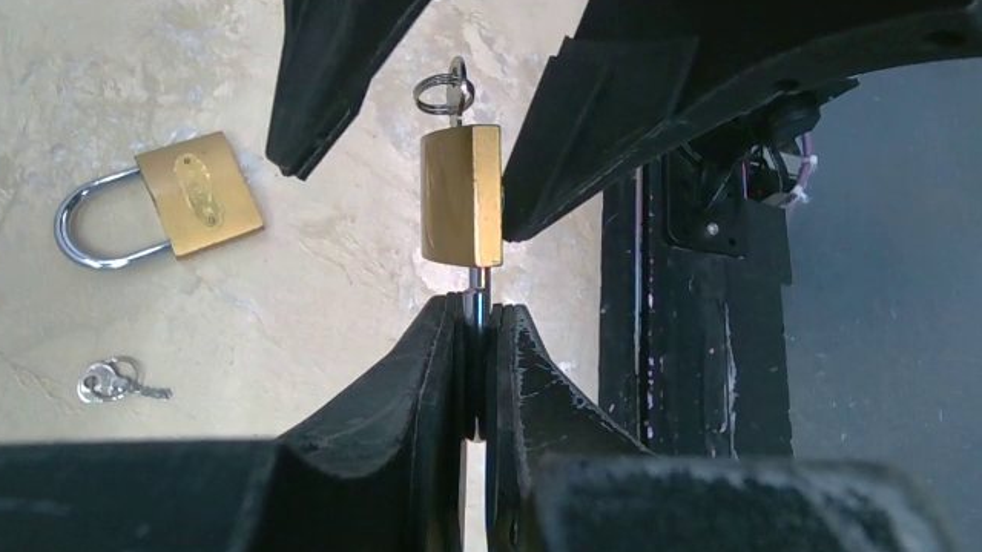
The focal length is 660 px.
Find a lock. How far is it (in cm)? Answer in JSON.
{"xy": [189, 170], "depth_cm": 38.2}
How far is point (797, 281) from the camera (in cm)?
52.0
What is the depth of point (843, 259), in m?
0.545
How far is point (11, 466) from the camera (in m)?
0.033
